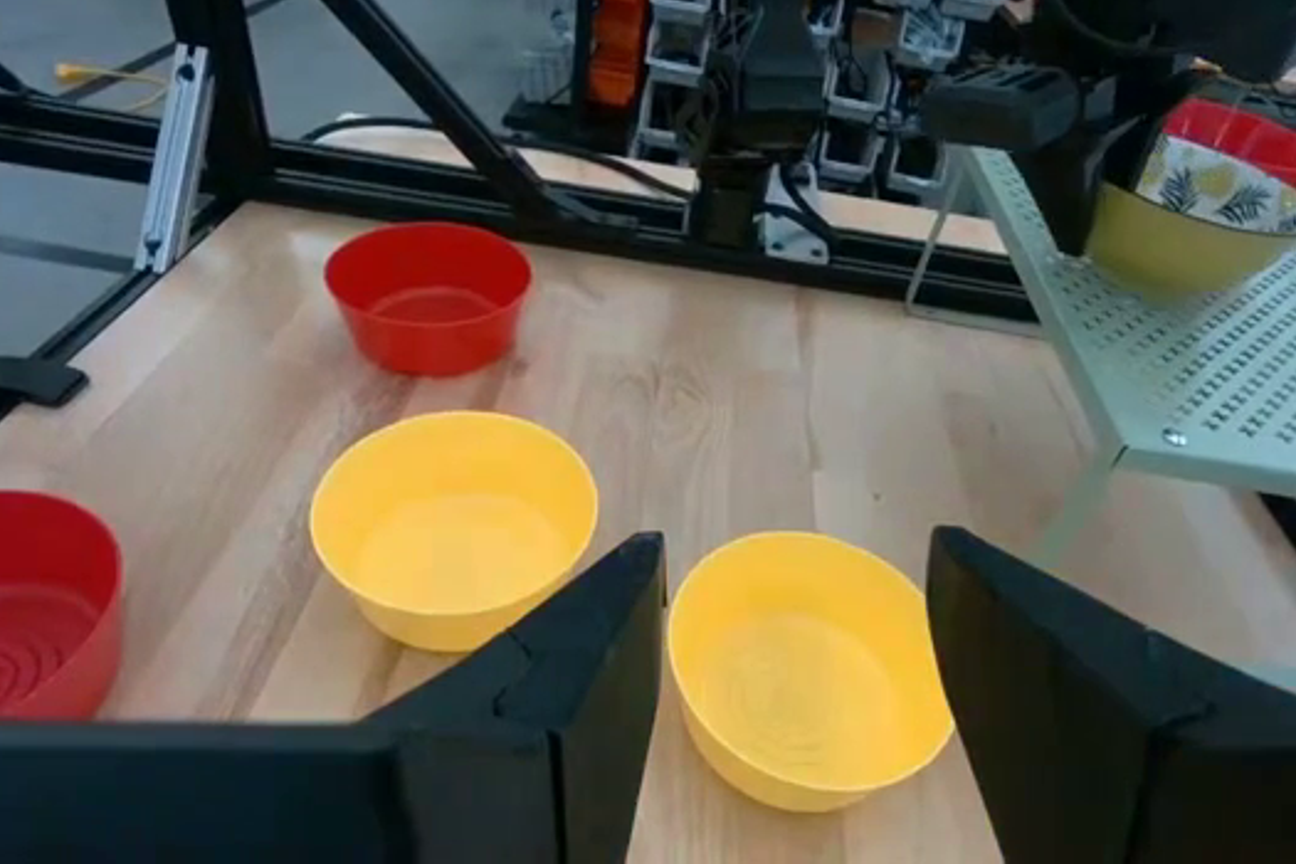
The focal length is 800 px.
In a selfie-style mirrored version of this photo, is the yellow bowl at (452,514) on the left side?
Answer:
no
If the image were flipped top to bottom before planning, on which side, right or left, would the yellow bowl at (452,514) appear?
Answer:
left
